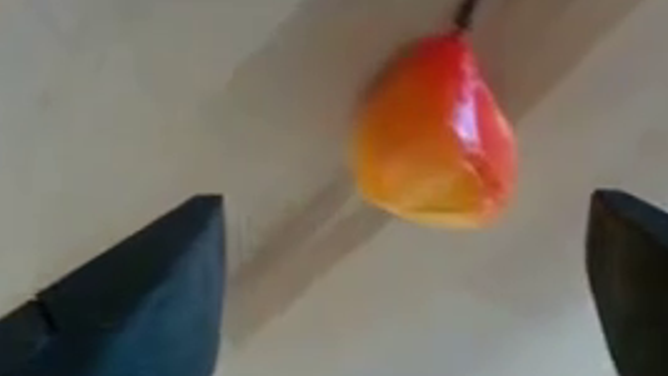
how far is pixel <421, 357> from the small pear-shaped fruit located at <434, 134> in real life 10.7 centimetres
Distance of the small pear-shaped fruit located at <434, 134> from the lens? 14.9 centimetres
I wonder if pixel <58, 121> is further away from the camera than pixel <421, 357>. Reply YES or NO. NO
What's the range from the camera to pixel <203, 18>? 14.7 centimetres
Quick one: depth of pixel <356, 266>? 20.5 centimetres
In this photo, does pixel <13, 68> lie less than 20 centimetres from the point the shot was taken from? Reply YES or NO. YES
I'd like the distance from the camera to pixel <644, 372>. 9.5 centimetres
Camera-to-pixel <186, 271> range? 8.8 centimetres
